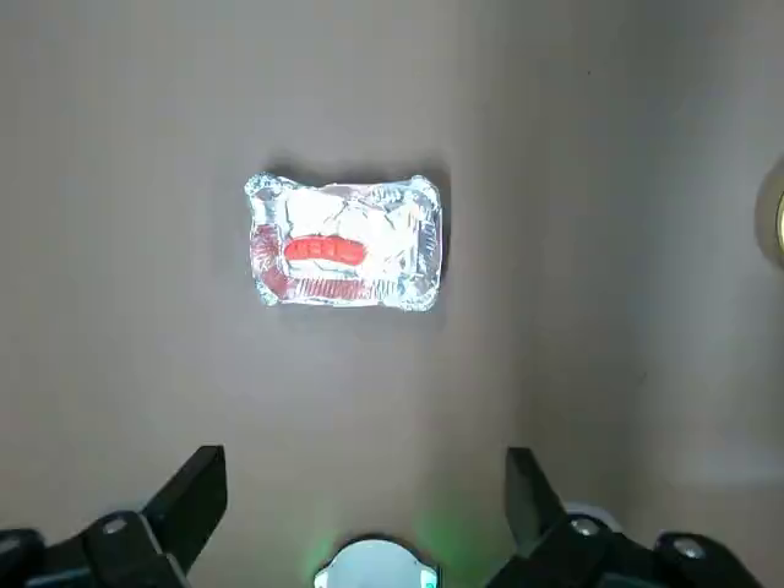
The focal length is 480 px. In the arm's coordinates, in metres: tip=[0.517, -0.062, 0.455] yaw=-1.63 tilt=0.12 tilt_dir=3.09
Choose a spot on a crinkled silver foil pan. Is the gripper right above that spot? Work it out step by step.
Crinkled silver foil pan: at (412, 238)
Spot straight below the gripper: (393, 252)
Error right in the image ≈ 0.023 m
Error up in the image ≈ 0.018 m
Image right, in the arm's axes = (cos(yaw), sin(yaw)) = (cos(-1.63), sin(-1.63)) = (-0.059, -0.998)
Image up, in the arm's axes = (-sin(yaw), cos(yaw)) = (0.998, -0.059)
Move = error right * image right + error up * image up = 0.023 * (-0.059, -0.998) + 0.018 * (0.998, -0.059) = (0.017, -0.024) m
Target = tip + move = (0.517, -0.062) + (0.017, -0.024) = (0.534, -0.086) m
Distance to move = sqrt(0.017^2 + (-0.024)^2) = 0.029 m
Lined up (within 0.02 m)? 0.029 >= 0.02, so no
